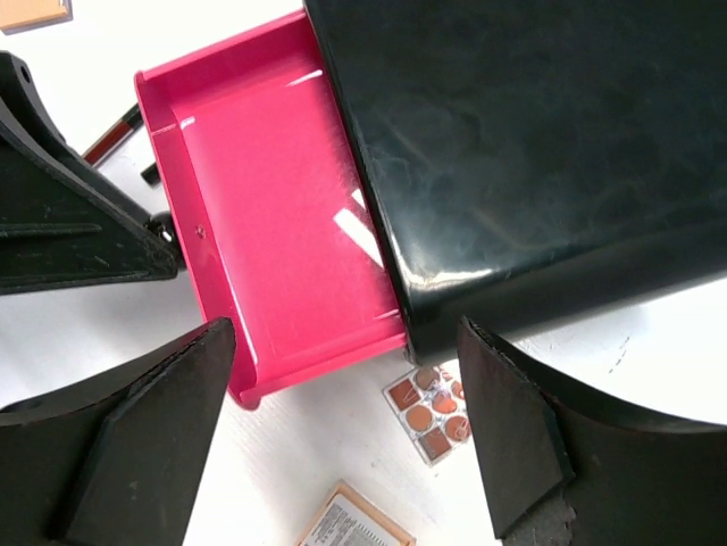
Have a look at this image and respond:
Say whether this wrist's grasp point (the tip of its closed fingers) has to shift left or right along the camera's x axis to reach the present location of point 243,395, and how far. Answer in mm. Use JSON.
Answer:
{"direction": "left", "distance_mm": 47}

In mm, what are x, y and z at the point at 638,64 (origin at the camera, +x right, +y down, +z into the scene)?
(113, -89, 181)

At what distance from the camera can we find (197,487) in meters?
0.12

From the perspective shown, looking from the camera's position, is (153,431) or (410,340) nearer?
(153,431)

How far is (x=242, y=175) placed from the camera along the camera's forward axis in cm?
23.4

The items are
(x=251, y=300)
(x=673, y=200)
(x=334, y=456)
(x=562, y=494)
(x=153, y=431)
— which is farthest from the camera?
(x=334, y=456)

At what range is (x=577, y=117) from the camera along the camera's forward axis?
0.588 ft

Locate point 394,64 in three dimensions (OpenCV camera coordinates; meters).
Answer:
(0.013, -0.092, 0.189)

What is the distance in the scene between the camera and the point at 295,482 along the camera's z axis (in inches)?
13.31

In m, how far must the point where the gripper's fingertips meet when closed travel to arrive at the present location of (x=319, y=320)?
0.07

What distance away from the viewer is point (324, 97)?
0.24m

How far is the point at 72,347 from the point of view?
0.37 m

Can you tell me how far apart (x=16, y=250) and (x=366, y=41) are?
0.558 feet

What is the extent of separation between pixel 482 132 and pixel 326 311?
0.11 m

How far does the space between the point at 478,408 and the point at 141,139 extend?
38.9 cm

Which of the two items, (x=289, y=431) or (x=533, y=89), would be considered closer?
(x=533, y=89)

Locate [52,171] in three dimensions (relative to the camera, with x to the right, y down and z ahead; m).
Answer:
(-0.124, -0.043, 0.176)

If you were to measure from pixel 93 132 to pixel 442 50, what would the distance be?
1.145 ft

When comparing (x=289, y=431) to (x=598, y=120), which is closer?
(x=598, y=120)

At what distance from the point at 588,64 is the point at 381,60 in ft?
0.28

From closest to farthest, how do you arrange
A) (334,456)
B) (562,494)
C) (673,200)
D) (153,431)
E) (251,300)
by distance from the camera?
(562,494) < (153,431) < (673,200) < (251,300) < (334,456)

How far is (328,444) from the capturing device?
341mm

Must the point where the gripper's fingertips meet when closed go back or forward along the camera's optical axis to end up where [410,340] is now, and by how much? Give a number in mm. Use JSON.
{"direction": "forward", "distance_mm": 34}

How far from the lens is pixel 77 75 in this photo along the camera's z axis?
1.338ft

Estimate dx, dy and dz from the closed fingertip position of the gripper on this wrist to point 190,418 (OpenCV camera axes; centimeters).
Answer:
(-3.8, 1.9, -3.6)

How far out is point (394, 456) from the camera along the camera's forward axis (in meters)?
0.34

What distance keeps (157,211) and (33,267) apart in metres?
0.21
